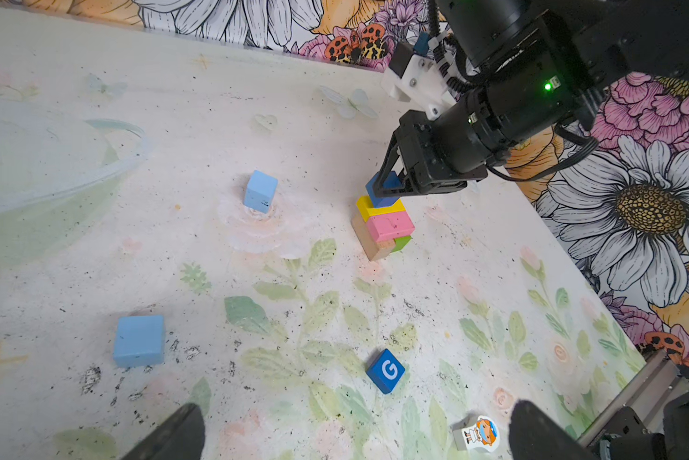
In which lateral direction, left or right, does the dark blue cube at pixel 384,201 sit relative to the gripper? Right
How far ahead of the fingertips is the dark blue cube at pixel 384,201, measured along the gripper's pointing direction? 306 millimetres
